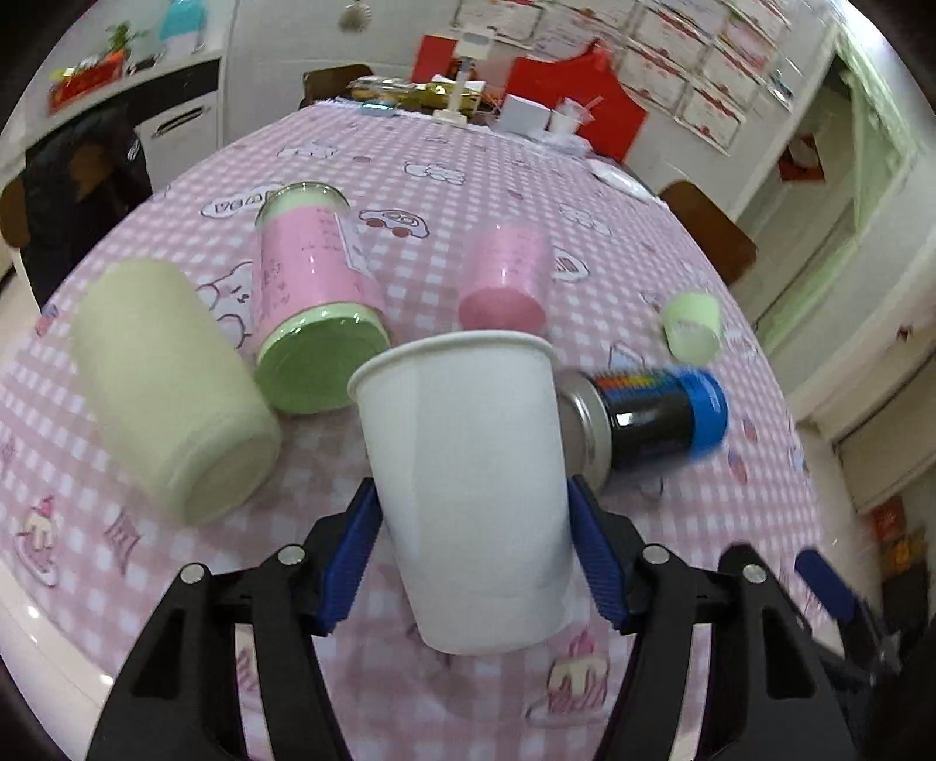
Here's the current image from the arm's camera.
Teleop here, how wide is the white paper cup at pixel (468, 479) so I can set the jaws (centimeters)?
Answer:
Maybe 6 cm.
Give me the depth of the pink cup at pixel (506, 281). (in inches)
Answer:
Roughly 8 in from the viewpoint.
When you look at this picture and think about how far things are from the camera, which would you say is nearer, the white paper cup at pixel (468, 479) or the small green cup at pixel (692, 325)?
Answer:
That would be the white paper cup.
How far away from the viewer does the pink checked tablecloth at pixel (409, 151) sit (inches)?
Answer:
I'd estimate 17 in.
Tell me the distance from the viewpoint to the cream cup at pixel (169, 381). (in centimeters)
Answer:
It's about 9 cm away.
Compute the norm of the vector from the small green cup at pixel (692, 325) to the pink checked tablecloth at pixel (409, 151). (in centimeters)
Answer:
The distance is about 43 cm.
